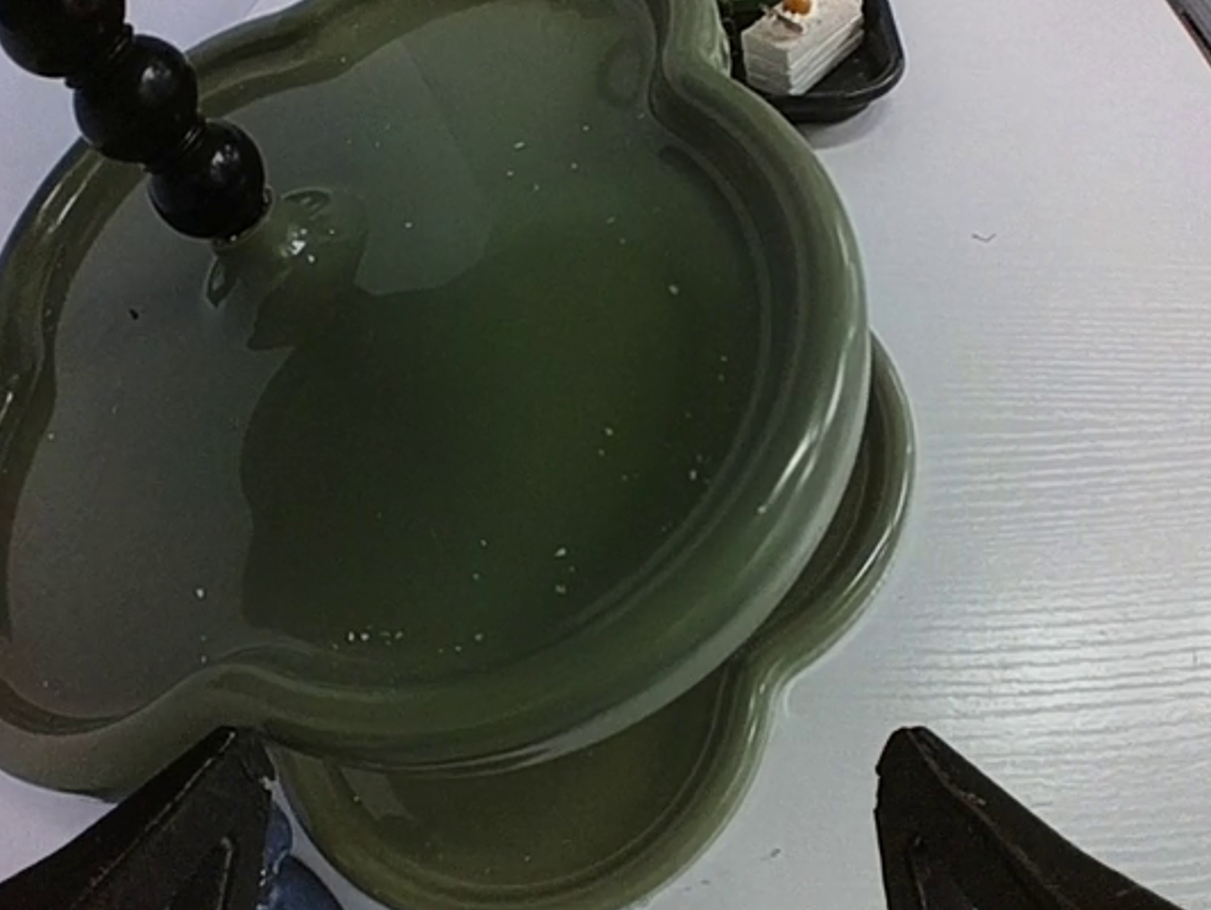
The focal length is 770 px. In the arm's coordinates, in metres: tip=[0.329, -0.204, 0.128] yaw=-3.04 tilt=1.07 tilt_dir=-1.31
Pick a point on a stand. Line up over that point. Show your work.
Stand: pixel (441, 373)
Spot straight below the gripper: (573, 780)
Offset right in the picture ≈ -0.023 m
Offset up in the picture ≈ 0.068 m
Picture right, in the arm's axes = (cos(yaw), sin(yaw)) = (cos(-3.04), sin(-3.04)) = (-0.995, -0.101)
Picture up, in the arm's axes = (-sin(yaw), cos(yaw)) = (0.101, -0.995)
Move = offset right × picture right + offset up × picture up = -0.023 × (-0.995, -0.101) + 0.068 × (0.101, -0.995) = (0.030, -0.065) m
New position = tip + move = (0.329, -0.204) + (0.030, -0.065) = (0.359, -0.269) m
Length of the move = √(0.030² + (-0.065)²) = 0.072 m
Lined up already (within 0.02 m)? 0.072 ≥ 0.02, so no
